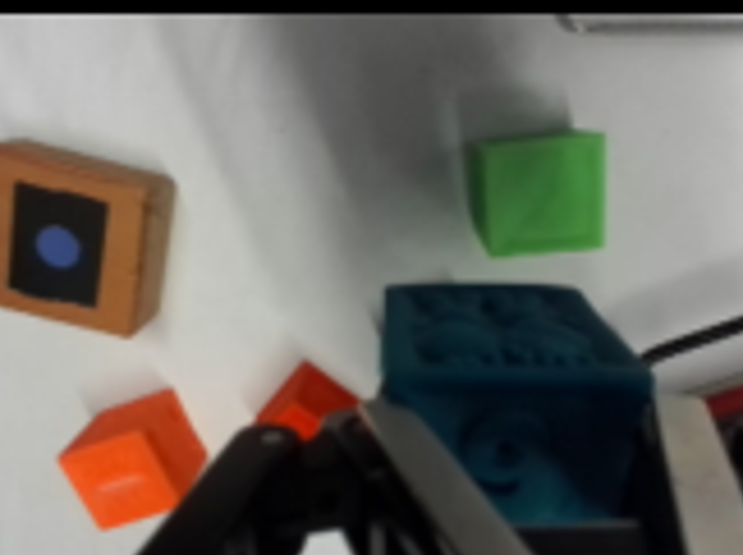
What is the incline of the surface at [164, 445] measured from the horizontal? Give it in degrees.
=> 89
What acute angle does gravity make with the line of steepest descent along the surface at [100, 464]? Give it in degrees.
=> 84
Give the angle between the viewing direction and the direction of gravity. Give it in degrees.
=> 15
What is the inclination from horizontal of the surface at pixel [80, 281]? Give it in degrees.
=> 1
